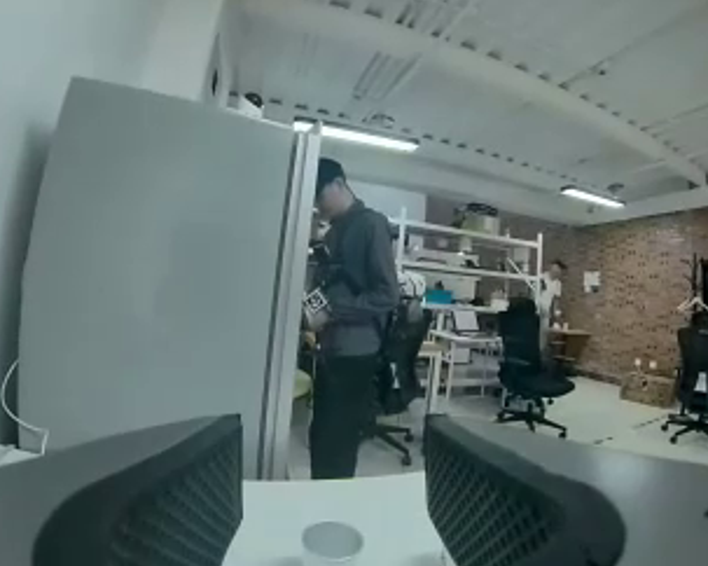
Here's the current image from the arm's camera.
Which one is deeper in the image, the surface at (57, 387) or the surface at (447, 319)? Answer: The surface at (447, 319).
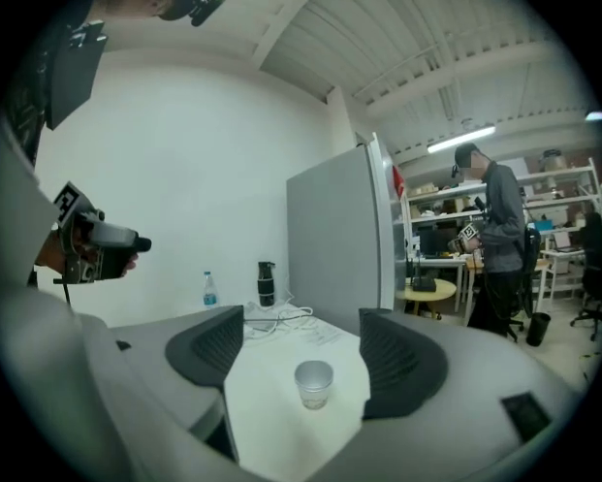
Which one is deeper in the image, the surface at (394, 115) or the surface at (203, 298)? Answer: The surface at (394, 115).
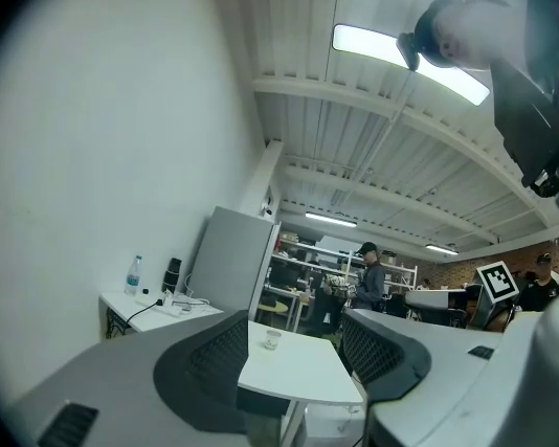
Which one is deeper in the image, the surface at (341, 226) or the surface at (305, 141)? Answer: The surface at (341, 226).
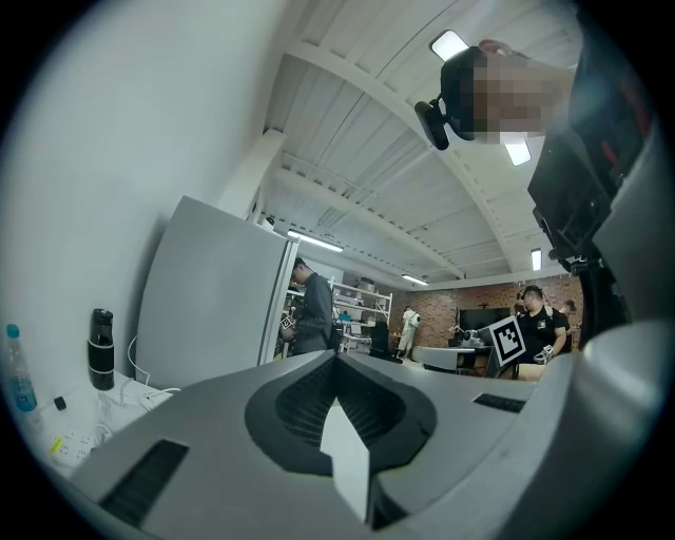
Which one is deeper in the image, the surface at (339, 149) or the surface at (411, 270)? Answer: The surface at (411, 270).
